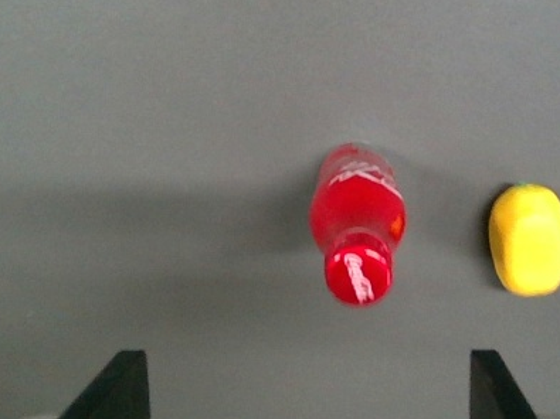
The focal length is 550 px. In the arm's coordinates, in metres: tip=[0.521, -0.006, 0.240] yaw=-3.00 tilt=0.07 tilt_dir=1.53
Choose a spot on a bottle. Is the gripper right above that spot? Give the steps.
Bottle: at (356, 218)
Spot straight below the gripper: (321, 235)
Gap right in the image ≈ 0.018 m
Gap up in the image ≈ 0.010 m
Image right, in the arm's axes = (cos(yaw), sin(yaw)) = (cos(-3.00), sin(-3.00)) = (-0.990, -0.141)
Image up, in the arm's axes = (-sin(yaw), cos(yaw)) = (0.141, -0.990)
Move = gap right × image right + gap up × image up = 0.018 × (-0.990, -0.141) + 0.010 × (0.141, -0.990) = (-0.016, -0.012) m
Target = tip + move = (0.521, -0.006) + (-0.016, -0.012) = (0.505, -0.018) m
Length of the move = √((-0.016)² + (-0.012)²) = 0.02000 m
Lined up (within 0.02 m)? 0.02000 ≥ 0.02, so no
